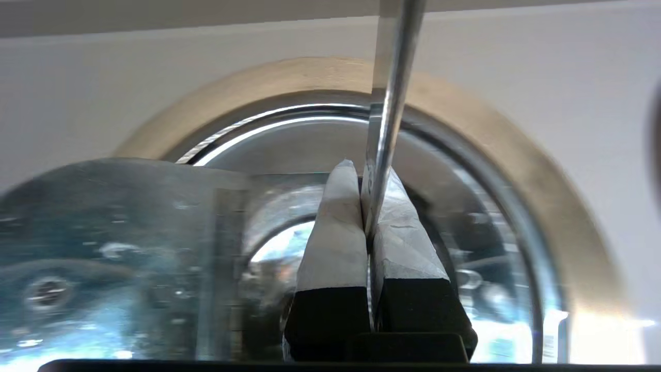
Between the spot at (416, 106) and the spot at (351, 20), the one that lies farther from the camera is the spot at (351, 20).
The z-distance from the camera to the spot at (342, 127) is 223mm.
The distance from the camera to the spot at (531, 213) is 198mm.
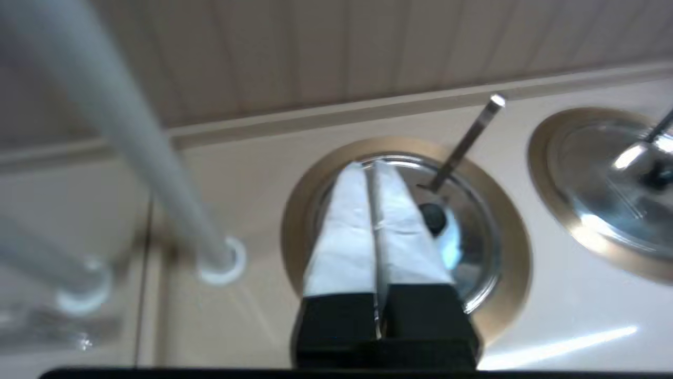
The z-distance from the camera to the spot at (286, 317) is 357mm.
